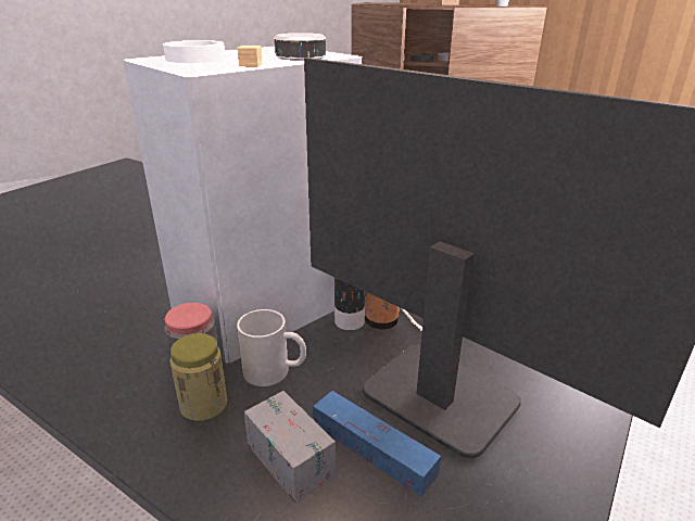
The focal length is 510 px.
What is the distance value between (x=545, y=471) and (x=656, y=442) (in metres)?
1.133

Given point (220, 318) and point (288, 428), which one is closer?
point (288, 428)

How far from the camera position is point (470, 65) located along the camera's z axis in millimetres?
2086

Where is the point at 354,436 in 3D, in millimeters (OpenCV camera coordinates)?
(10, 252, 725)

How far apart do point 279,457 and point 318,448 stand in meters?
0.052

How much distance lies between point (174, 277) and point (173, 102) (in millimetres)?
362

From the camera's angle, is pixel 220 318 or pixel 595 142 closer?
pixel 595 142

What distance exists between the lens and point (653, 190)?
1.694ft

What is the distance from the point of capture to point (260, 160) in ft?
2.624

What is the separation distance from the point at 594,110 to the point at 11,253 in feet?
4.388

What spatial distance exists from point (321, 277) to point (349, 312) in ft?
0.284

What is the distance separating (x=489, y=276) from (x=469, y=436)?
9.85 inches

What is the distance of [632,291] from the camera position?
567mm

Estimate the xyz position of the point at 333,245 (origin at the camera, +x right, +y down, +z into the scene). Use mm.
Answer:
(-23, -25, 878)

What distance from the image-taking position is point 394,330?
39.39 inches

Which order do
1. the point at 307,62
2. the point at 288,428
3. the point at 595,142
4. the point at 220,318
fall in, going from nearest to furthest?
the point at 595,142, the point at 288,428, the point at 307,62, the point at 220,318

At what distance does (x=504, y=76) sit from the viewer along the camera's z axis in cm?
214.2

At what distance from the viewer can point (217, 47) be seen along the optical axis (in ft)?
2.643

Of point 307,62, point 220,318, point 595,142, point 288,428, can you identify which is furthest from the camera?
point 220,318

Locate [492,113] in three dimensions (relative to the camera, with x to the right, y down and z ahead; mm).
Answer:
(171, -174, 601)

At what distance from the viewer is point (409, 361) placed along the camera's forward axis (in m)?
0.902

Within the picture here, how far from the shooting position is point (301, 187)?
87.7 centimetres
